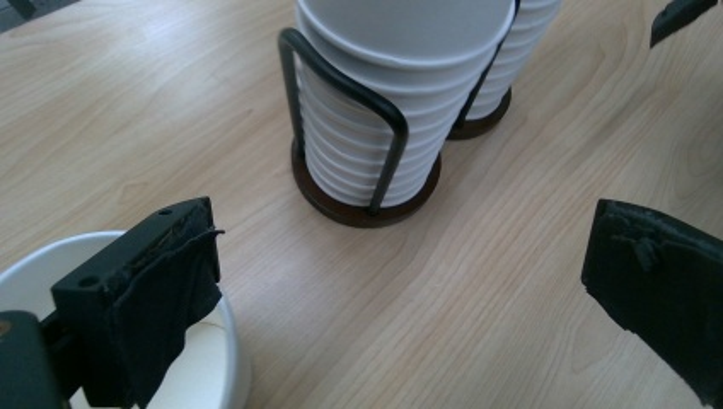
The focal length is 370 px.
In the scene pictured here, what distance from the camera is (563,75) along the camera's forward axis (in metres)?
0.336

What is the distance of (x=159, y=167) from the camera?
0.256m

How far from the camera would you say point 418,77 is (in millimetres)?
137

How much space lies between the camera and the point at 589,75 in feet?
1.114

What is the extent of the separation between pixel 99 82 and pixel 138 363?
0.978 feet

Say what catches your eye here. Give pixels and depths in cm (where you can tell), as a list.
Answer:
- black wire holder [375,120]
- single loose paper cup [205,365]: 20.2 cm

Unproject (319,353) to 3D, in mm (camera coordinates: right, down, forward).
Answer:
(-24, 86, 214)

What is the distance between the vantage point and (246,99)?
289 mm

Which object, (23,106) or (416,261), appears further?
(23,106)

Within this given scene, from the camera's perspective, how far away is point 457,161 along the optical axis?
28.3 cm

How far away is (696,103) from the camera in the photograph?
0.338m

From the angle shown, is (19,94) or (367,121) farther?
(19,94)

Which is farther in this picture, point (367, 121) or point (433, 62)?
point (367, 121)

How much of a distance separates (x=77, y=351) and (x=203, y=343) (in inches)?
6.40

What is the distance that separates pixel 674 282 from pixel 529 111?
11.09 inches

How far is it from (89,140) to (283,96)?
0.141 metres

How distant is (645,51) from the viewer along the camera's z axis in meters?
0.362

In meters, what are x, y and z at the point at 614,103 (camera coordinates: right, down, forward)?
(0.226, -0.091, 0.328)
